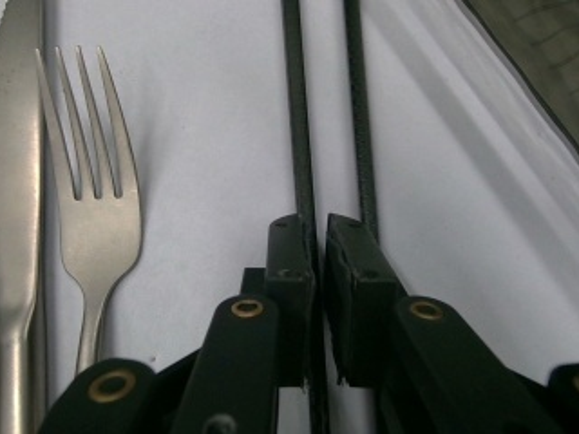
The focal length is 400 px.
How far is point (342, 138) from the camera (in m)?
0.122
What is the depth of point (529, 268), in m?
0.111
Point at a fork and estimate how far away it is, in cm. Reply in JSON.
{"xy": [100, 210], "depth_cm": 11.3}
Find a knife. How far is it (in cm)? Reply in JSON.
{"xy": [4, 203], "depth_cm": 11.2}
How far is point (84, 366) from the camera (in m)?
0.099
